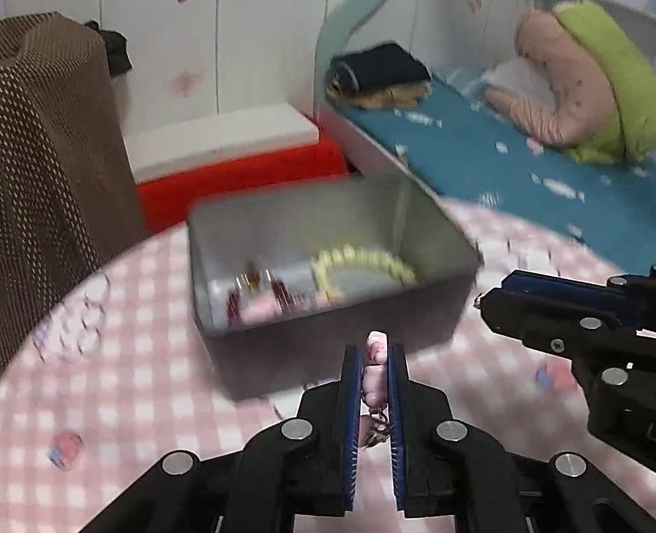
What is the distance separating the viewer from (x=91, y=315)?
0.240m

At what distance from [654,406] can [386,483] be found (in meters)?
0.142

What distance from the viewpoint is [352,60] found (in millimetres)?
1205

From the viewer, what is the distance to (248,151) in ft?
3.768

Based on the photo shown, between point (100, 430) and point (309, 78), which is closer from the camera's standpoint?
point (100, 430)

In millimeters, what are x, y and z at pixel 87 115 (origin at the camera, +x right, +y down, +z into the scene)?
(-519, -309, 657)

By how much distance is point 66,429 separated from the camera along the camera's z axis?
17.8 cm

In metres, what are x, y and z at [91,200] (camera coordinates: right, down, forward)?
(-0.459, -0.122, 0.635)

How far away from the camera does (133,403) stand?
0.197m

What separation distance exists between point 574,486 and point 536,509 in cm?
1.0

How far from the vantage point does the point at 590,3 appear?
964 mm

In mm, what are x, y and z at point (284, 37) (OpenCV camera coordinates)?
(-182, -827, 1231)

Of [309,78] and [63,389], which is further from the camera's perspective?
[309,78]

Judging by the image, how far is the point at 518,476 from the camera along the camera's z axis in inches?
2.59

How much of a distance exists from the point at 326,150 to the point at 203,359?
3.566 feet

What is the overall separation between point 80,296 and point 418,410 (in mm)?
268

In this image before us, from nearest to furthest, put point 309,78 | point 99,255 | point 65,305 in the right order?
1. point 65,305
2. point 99,255
3. point 309,78

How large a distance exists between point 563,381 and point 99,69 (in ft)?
3.291

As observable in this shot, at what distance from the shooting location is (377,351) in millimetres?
127

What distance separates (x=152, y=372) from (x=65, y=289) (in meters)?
0.534

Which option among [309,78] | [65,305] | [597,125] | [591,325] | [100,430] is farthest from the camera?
[309,78]

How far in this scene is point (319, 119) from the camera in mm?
1454

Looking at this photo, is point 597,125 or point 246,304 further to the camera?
point 597,125
